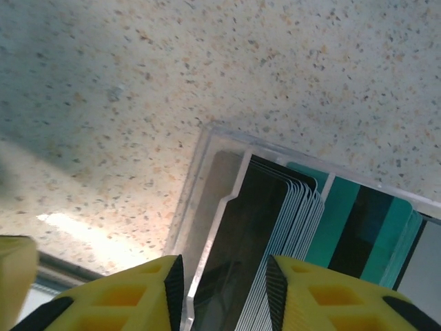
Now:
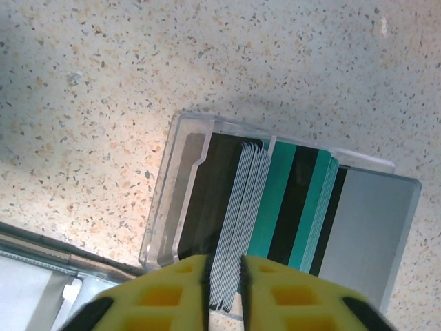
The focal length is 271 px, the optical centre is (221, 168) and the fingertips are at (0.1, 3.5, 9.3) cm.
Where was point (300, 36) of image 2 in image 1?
[390, 36]
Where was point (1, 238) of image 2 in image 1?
[41, 271]
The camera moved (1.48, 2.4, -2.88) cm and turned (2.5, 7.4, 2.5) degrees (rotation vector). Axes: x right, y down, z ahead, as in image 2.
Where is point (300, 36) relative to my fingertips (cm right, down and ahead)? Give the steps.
Same point in image 1: (390, 36)
Lens distortion: small
Corrected for the turn = (390, 36) rotated by (-2.5, -7.4, -2.5) degrees = (337, 52)
Parallax in x = 337 - 300 = 37 px
Pixels from centre = 337 - 221 = 116 px
Depth = (focal length · move right - pixels from centre · move ahead) / parallax = (271 · 1.48 - 116 · (-2.88)) / 37 = (401.08 - (-334.08)) / 37 = 735.16 / 37 = 19.9 cm
Right of the camera = (x - centre x) · depth / focal length = (300 - 221) · 19.9 / 271 = 5.8 cm
Down from the camera = (y - centre y) · depth / focal length = (36 - 168) · 19.9 / 271 = -9.7 cm
Offset = (right, down, depth) - fingertips = (5.8, -9.7, 19.9) - (0.1, 3.5, 9.3) = (5.7, -13.2, 10.6) cm
Between the fingers? no
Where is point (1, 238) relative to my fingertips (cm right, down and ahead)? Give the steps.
Same point in image 1: (41, 271)
Lens distortion: small
Corrected for the turn = (41, 271) rotated by (-2.5, -7.4, -2.5) degrees = (-13, 306)
Parallax in y = 306 - 238 = 68 px
Pixels from centre = 306 - 168 = 138 px
Depth = (focal length · move down - pixels from centre · move ahead) / parallax = (271 · 2.4 - 138 · (-2.88)) / 68 = (650.4 - (-397.44)) / 68 = 1047.84 / 68 = 15.4 cm
Right of the camera ≈ -12.7 cm
Down from the camera ≈ 4.1 cm
Offset = (right, down, depth) - fingertips = (-12.7, 4.1, 15.4) - (0.1, 3.5, 9.3) = (-12.8, 0.6, 6.1) cm
Between the fingers? no
